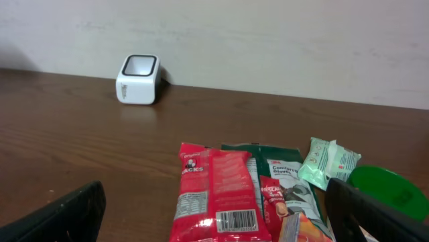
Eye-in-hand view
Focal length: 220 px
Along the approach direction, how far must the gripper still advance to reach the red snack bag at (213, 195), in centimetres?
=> 12.7 centimetres
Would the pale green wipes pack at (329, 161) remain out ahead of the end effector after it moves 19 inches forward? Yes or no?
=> No
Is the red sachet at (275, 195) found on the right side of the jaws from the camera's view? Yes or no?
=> Yes
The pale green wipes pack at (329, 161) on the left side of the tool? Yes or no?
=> No
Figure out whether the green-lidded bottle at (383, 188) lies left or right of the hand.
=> Right
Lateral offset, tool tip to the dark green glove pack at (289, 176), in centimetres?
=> Right 11.4 centimetres
